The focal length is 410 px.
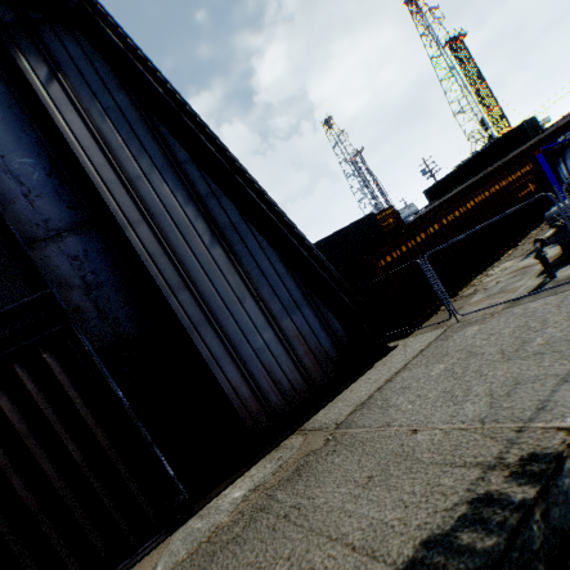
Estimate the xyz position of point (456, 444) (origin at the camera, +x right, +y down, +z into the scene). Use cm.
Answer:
(206, 193, 476)

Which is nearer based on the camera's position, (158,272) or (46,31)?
(158,272)

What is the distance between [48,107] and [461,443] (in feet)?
33.1

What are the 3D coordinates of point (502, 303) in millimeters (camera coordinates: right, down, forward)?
(5547, 507, 10571)

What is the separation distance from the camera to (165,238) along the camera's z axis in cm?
938

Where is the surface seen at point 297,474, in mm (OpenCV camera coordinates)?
(215, 3166, 6535)

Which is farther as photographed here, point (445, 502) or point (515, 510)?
point (445, 502)

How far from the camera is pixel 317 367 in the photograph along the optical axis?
32.9 ft

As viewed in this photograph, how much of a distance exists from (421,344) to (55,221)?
8.44 meters

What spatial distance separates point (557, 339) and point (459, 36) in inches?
3174

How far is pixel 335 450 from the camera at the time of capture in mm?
6595

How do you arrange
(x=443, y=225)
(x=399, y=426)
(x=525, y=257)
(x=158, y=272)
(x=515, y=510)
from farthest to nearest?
1. (x=443, y=225)
2. (x=525, y=257)
3. (x=158, y=272)
4. (x=399, y=426)
5. (x=515, y=510)

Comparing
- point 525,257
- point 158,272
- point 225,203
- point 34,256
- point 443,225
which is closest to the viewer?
point 34,256

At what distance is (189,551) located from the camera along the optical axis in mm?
6003

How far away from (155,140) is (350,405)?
752 cm

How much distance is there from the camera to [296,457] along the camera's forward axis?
7305 millimetres

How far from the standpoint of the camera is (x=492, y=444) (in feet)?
14.3

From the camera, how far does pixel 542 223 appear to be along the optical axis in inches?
757

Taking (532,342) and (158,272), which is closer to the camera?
(532,342)

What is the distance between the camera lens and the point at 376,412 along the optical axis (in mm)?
7223

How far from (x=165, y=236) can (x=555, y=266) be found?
10426 millimetres

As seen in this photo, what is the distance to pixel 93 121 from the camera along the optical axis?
9540mm

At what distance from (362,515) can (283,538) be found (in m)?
1.16
